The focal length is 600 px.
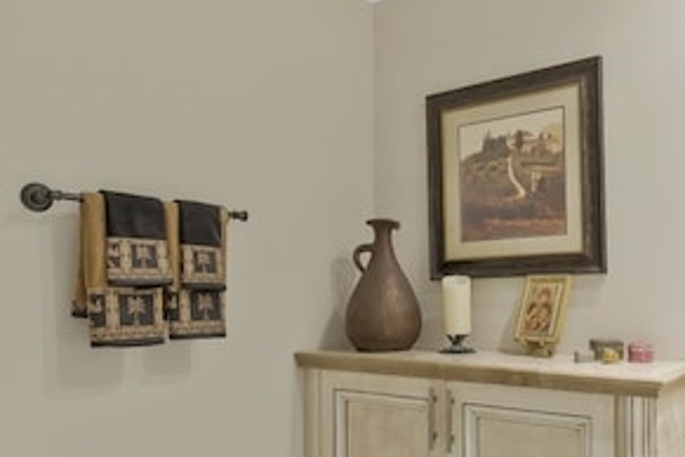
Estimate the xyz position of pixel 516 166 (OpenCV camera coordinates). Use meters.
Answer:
(0.59, -0.21, 1.93)

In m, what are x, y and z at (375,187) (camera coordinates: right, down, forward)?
(0.16, -0.15, 2.37)

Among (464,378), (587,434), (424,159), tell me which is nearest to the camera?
(587,434)

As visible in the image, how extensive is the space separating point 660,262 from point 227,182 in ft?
4.27

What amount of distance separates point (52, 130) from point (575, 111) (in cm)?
139

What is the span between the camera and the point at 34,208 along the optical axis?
1560mm

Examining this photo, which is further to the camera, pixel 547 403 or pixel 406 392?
pixel 406 392

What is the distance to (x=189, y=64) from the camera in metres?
1.88

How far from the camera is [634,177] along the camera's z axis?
64.9 inches

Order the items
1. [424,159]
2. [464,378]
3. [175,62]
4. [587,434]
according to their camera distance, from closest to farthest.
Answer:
[587,434]
[464,378]
[175,62]
[424,159]

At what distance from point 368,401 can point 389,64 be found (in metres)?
1.28

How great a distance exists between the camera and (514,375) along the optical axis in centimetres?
145

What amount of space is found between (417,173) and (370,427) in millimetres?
942

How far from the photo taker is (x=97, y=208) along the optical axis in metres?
1.55

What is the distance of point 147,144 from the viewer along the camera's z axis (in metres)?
1.78

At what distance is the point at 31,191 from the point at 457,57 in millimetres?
1346

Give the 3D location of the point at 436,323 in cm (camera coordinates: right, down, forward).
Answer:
(36, 35, 213)

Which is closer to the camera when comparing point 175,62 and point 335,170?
point 175,62

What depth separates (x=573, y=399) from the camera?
1339mm

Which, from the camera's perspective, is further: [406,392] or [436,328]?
[436,328]

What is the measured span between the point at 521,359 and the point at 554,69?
0.93 meters

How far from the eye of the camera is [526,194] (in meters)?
1.90

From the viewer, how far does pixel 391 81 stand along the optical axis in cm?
236
